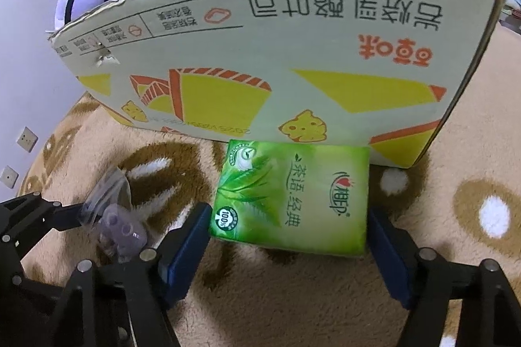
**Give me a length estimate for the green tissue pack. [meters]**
0.071

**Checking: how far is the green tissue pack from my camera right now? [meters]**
0.105

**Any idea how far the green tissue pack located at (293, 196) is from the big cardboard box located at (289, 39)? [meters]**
0.065

